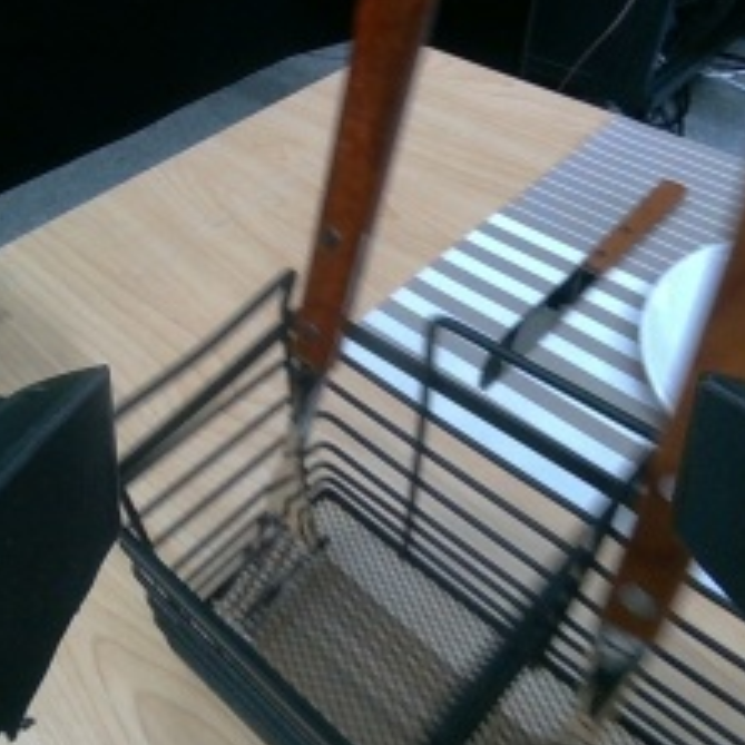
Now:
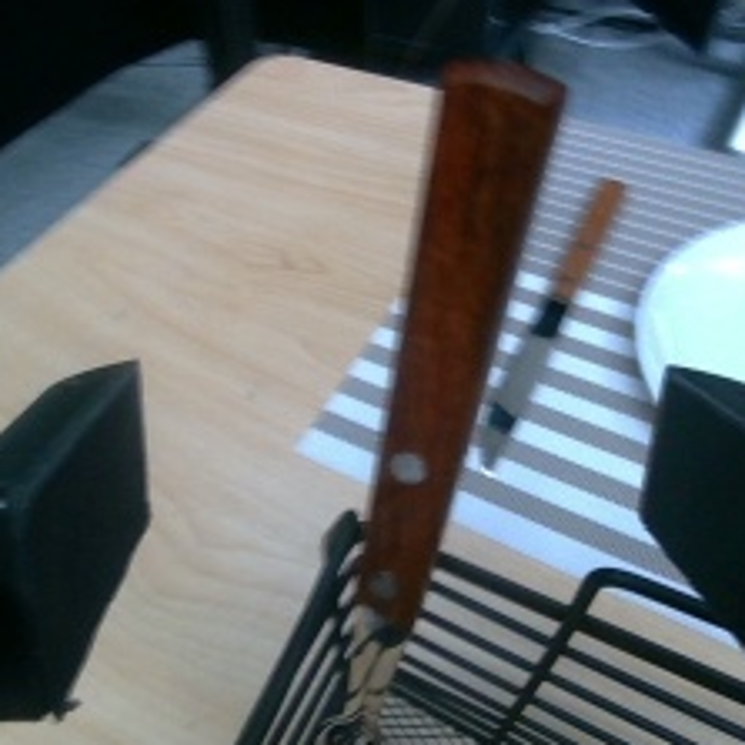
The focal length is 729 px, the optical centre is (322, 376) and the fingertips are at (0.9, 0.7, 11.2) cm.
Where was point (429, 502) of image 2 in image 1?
[340, 264]
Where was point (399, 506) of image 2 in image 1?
[321, 266]
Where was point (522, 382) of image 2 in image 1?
[535, 329]
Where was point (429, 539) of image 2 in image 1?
[338, 297]
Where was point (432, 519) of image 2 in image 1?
[343, 280]
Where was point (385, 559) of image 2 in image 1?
[311, 312]
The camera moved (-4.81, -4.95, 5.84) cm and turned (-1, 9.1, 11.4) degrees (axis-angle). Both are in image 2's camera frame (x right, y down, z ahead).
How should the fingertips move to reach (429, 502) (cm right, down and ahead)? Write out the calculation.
In image 1: (340, 264)
Lens distortion: small
Corrected for the turn = (340, 264) rotated by (1, -9.1, -11.4) degrees = (200, 260)
Parallax in y = 260 − 502 = -242 px
Pixels from centre = 260 − 376 = -116 px
Depth = (focal length × move down − pixels from centre × move ahead) / parallax = (729 × (-4.95) − (-116) × 5.84) / (-242) = (-3608.55 − (-677.44)) / (-242) = -2931.11 / (-242) = 12.1 cm
Right of the camera = (x − centre x) × depth / focal length = (429 − 322) × 12.1 / 729 = 1.8 cm
Down from the camera = (y − centre y) × depth / focal length = (502 − 376) × 12.1 / 729 = 2.1 cm
From the fingertips = (right, down, depth) − fingertips = (1.8, 2.1, 12.1) − (0.9, 0.7, 11.2) = (0.9, 1.4, 0.9) cm
Between the fingers? maybe
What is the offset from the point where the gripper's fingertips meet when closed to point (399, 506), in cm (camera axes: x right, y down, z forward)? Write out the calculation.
In image 1: (321, 266)
Lens distortion: small
Corrected for the turn = (321, 266) rotated by (1, -9.1, -11.4) degrees = (181, 265)
Parallax in y = 265 − 506 = -241 px
Pixels from centre = 265 − 376 = -111 px
Depth = (focal length × move down − pixels from centre × move ahead) / parallax = (729 × (-4.95) − (-111) × 5.84) / (-241) = (-3608.55 − (-648.24)) / (-241) = -2960.31 / (-241) = 12.3 cm
Right of the camera = (x − centre x) × depth / focal length = (399 − 322) × 12.3 / 729 = 1.3 cm
Down from the camera = (y − centre y) × depth / focal length = (506 − 376) × 12.3 / 729 = 2.2 cm
From the fingertips = (right, down, depth) − fingertips = (1.3, 2.2, 12.3) − (0.9, 0.7, 11.2) = (0.4, 1.5, 1.1) cm
Between the fingers? maybe
